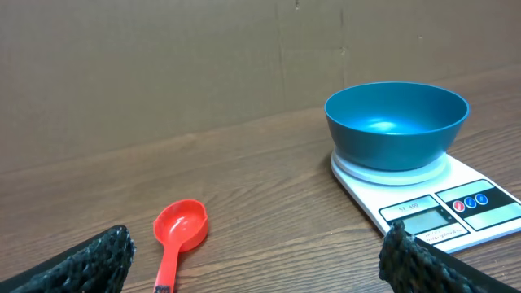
**What's the horizontal offset of the blue bowl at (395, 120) from the tool tip in this view? Tell me briefly.**
For the blue bowl: 0.207 metres to the right.

**What's the left-right separation from the fingertips to the scoop at (181, 220)? Tell me briefly.**
Best guess: 0.101 metres to the left.

**Tell me the along-axis distance from the gripper's tips to the scale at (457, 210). Tell me briefly.**
About 0.154 metres, forward only.

